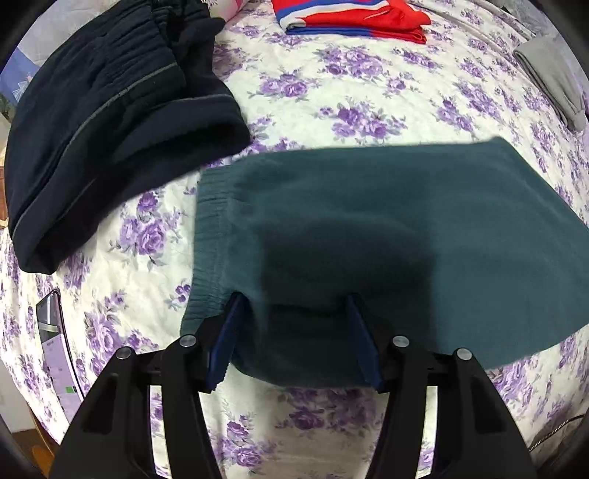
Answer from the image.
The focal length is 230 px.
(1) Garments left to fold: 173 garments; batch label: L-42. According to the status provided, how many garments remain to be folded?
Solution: 173 garments
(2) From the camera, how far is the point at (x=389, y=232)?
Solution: 0.117 meters
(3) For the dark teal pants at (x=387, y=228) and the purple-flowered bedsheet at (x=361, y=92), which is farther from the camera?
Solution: the purple-flowered bedsheet
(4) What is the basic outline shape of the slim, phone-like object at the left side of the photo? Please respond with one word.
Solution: Rectangular
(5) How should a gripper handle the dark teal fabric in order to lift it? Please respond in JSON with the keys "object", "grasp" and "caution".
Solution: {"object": "dark teal fabric", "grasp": "pinch a fold or edge of the fabric gently between the fingers", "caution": "lift slowly and avoid gripping the floral cloth underneath"}
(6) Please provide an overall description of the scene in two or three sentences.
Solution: A dark teal piece of fabric lies on a white cloth patterned with purple flowers, with black gripper fingers positioned over its near edge. A dark navy item of clothing or fabric rests at the upper left, and a bright red item with blue and white details is at the top. A grey piece of fabric is at the upper right, and a slim device resembling a phone lies at the left.
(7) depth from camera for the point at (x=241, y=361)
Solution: 0.110 meters
